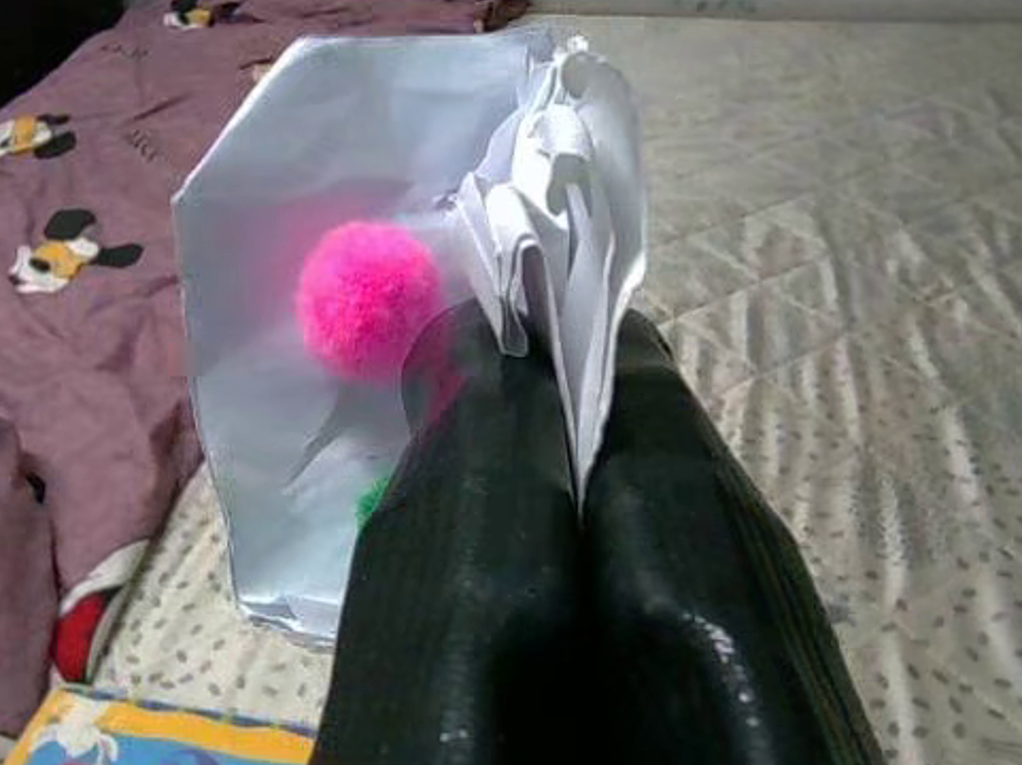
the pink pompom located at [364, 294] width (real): 2 cm.
